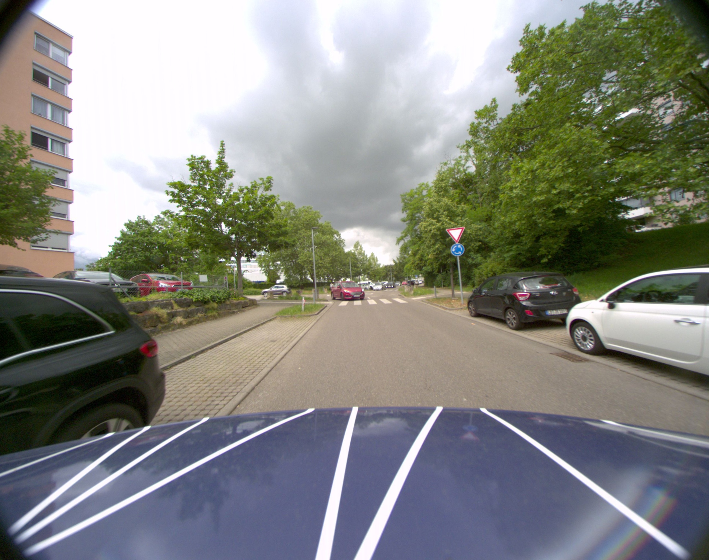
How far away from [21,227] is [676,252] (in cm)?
2571

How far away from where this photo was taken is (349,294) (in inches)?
767

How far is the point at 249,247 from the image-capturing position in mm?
15633

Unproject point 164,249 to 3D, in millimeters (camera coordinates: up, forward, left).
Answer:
(6707, 49801, 38254)

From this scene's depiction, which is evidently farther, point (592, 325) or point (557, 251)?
point (557, 251)

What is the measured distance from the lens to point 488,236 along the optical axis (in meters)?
18.8

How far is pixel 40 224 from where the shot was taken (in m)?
6.22

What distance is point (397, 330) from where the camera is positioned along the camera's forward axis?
26.9ft

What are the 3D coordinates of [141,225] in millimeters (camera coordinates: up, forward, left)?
(11976, 51759, 44557)

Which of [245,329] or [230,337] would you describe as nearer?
[230,337]

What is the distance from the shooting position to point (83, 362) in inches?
69.1

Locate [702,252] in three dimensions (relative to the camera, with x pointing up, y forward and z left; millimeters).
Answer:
(1470, 12026, -16758)

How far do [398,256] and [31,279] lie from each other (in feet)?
147

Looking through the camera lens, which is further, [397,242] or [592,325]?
[397,242]

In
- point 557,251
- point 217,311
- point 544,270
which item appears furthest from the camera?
point 544,270

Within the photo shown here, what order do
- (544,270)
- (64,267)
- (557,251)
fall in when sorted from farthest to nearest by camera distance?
1. (64,267)
2. (544,270)
3. (557,251)

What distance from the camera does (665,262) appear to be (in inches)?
469

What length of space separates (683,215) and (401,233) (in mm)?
35484

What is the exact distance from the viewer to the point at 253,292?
3916 cm

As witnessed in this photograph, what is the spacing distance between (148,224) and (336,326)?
5880cm

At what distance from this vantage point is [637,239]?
617 inches

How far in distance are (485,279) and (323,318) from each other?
12.5 meters

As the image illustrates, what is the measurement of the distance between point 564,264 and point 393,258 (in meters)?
33.4
